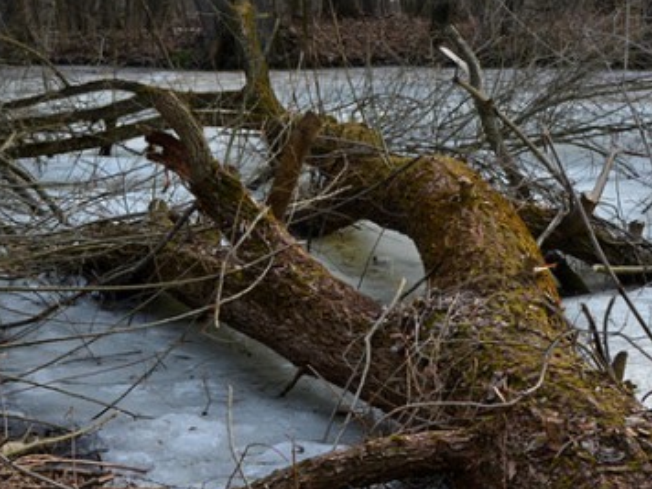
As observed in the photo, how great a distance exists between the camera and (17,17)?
9830 millimetres

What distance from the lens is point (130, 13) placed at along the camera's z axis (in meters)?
17.9

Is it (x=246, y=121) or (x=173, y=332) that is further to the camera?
(x=246, y=121)

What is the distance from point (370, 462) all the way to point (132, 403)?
1405 mm

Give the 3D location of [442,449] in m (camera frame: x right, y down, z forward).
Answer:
(0.30, 0.53, 2.78)

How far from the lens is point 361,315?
3749 millimetres

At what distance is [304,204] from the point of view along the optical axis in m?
4.49

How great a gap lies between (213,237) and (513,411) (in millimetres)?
2142

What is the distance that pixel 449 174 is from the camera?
4504 mm

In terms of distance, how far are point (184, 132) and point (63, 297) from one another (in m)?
1.17

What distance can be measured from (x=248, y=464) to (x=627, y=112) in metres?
4.37

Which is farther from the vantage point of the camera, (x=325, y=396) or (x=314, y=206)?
(x=314, y=206)

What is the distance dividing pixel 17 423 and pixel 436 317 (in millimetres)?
1552

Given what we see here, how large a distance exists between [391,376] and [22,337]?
5.91 feet

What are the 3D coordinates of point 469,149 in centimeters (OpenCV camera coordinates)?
(77, -51, 560)

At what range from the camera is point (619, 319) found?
15.1ft

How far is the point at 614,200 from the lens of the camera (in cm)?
654

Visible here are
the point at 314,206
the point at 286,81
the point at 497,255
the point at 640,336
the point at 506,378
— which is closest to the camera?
the point at 506,378

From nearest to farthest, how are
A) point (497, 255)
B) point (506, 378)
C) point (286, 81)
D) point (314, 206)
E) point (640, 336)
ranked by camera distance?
point (506, 378), point (497, 255), point (640, 336), point (314, 206), point (286, 81)

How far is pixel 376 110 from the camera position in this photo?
6.35 meters

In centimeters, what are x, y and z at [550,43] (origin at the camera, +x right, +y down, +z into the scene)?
(144, -130, 669)

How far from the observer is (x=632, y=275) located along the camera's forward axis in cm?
511

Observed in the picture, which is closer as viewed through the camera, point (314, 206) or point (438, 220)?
point (438, 220)
